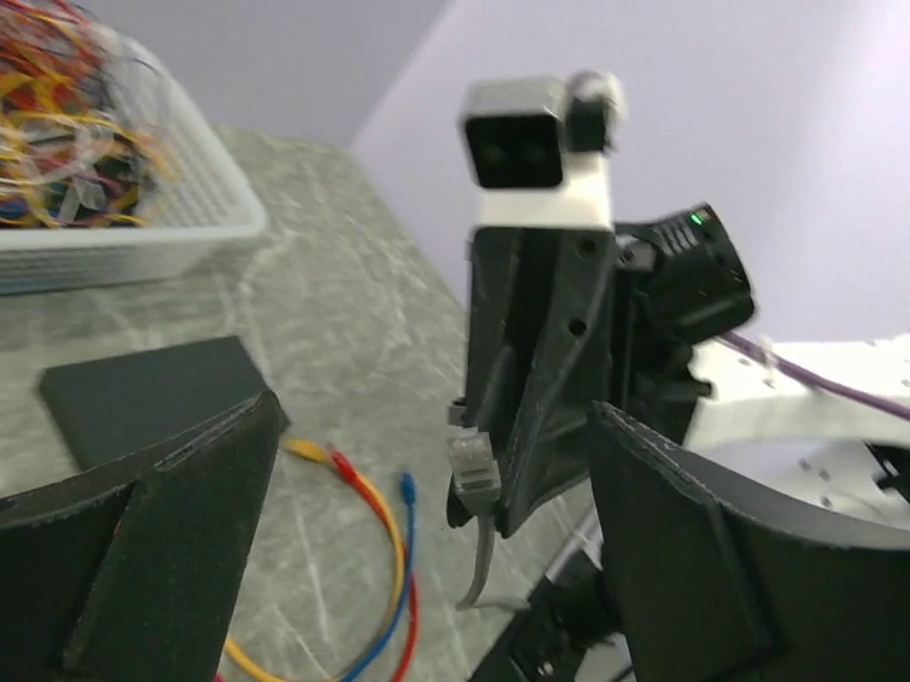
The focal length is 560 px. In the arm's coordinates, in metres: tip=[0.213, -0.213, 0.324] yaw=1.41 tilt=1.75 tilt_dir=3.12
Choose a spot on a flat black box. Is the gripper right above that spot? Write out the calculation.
Flat black box: pixel (144, 405)
Spot straight below the gripper: below the image
Offset right in the image ≈ -0.063 m
Offset up in the image ≈ 0.184 m
Image right, in the arm's axes = (cos(yaw), sin(yaw)) = (cos(1.41), sin(1.41)) = (0.160, 0.987)
Image up, in the arm's axes = (-sin(yaw), cos(yaw)) = (-0.987, 0.160)
Move = offset right · image right + offset up · image up = -0.063 · (0.160, 0.987) + 0.184 · (-0.987, 0.160) = (-0.192, -0.033) m
Target = tip + move = (0.213, -0.213) + (-0.192, -0.033) = (0.021, -0.246) m
Distance to move = √((-0.192)² + (-0.033)²) = 0.195 m
Lined up (within 0.02 m)? 0.195 ≥ 0.02, so no
